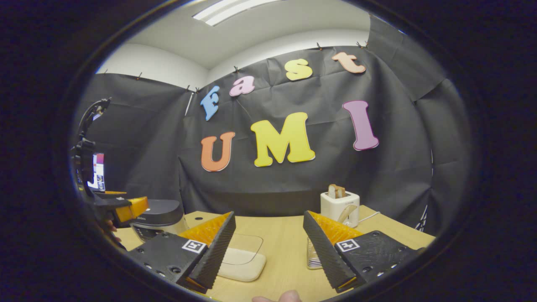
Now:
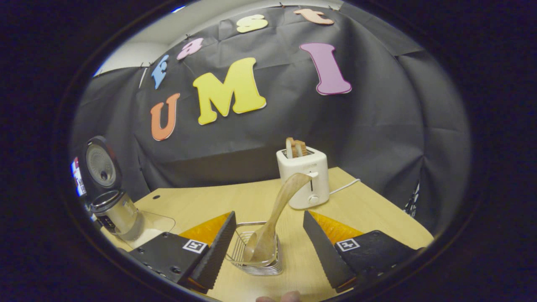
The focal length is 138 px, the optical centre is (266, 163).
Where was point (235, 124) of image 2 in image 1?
[287, 169]
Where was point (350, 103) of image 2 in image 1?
[377, 153]
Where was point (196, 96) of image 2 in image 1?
[253, 140]
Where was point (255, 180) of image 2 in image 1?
[298, 215]
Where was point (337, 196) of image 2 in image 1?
[364, 226]
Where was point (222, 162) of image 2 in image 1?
[272, 199]
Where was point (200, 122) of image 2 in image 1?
[256, 164]
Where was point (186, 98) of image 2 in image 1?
[241, 139]
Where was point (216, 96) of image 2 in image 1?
[273, 144]
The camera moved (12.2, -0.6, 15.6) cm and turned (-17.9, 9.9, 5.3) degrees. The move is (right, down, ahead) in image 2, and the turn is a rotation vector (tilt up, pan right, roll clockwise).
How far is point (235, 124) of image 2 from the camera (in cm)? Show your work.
Same point in image 1: (287, 169)
Lens distortion: too large to triangulate
Depth ≈ 56.5 cm
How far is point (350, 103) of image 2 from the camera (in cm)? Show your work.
Same point in image 1: (377, 153)
Lens distortion: too large to triangulate
Depth ≈ 42.9 cm
